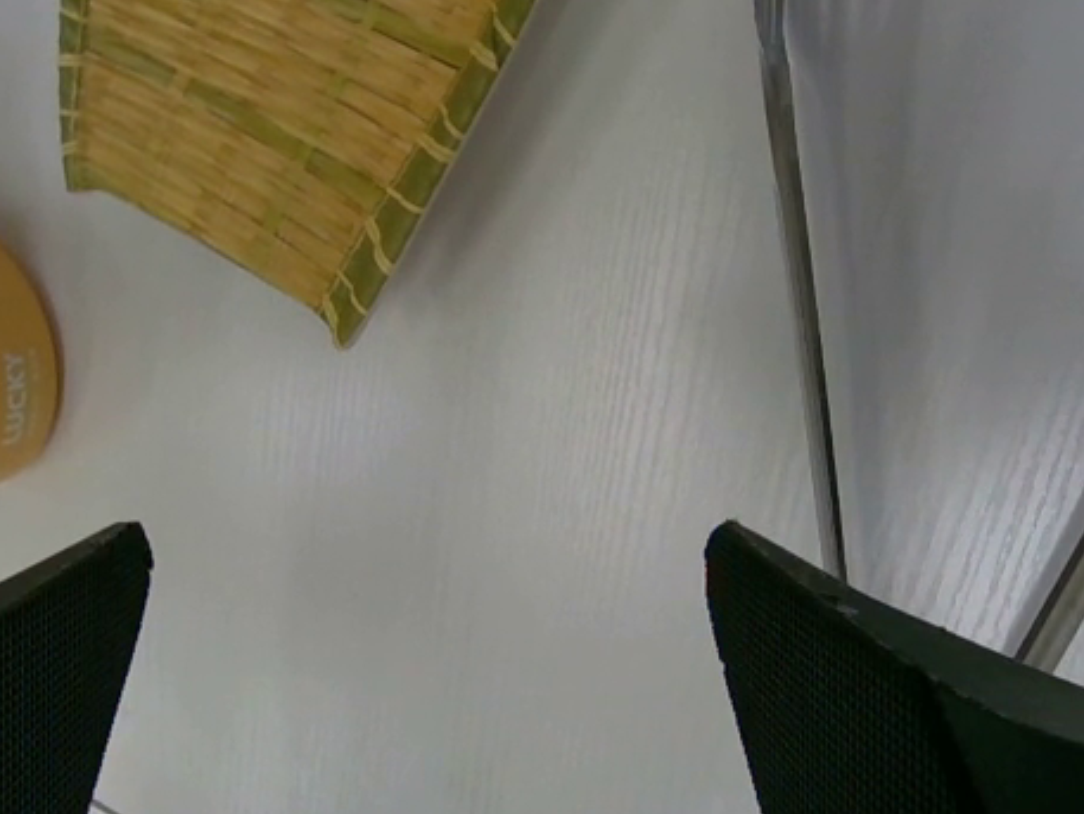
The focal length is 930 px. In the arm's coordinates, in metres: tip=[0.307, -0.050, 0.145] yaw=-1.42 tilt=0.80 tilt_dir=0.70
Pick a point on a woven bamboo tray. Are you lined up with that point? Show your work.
Woven bamboo tray: pixel (292, 17)
Where the gripper would land if it went straight down: (646, 400)
Offset right in the image ≈ -0.109 m
Offset up in the image ≈ 0.108 m
Image right, in the arm's axes = (cos(yaw), sin(yaw)) = (cos(-1.42), sin(-1.42)) = (0.150, -0.989)
Image up, in the arm's axes = (-sin(yaw), cos(yaw)) = (0.989, 0.150)
Move = offset right × image right + offset up × image up = -0.109 × (0.150, -0.989) + 0.108 × (0.989, 0.150) = (0.090, 0.124) m
Goal = tip + move = (0.307, -0.050) + (0.090, 0.124) = (0.397, 0.074) m
Distance to move = √(0.090² + 0.124²) = 0.153 m
Lined up (within 0.02 m)? 0.153 ≥ 0.02, so no
